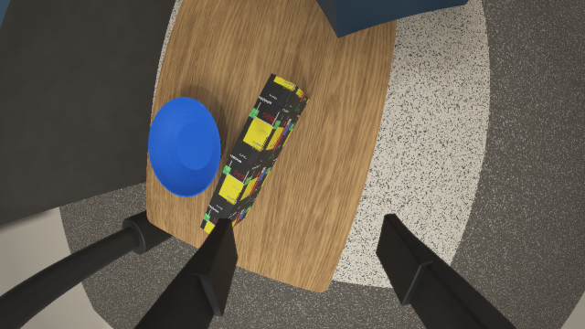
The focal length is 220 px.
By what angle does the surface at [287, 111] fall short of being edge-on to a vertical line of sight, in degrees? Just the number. 0
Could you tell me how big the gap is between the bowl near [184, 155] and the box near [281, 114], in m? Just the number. 0.03
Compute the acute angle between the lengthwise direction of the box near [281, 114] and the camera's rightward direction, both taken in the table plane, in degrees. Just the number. 61
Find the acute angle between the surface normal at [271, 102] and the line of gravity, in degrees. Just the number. 0
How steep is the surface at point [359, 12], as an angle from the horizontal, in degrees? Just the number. 90
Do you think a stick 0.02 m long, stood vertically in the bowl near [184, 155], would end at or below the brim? yes
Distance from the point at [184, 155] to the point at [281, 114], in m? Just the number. 0.21
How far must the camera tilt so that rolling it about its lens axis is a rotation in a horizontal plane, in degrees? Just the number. 15
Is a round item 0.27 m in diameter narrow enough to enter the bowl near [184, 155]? no
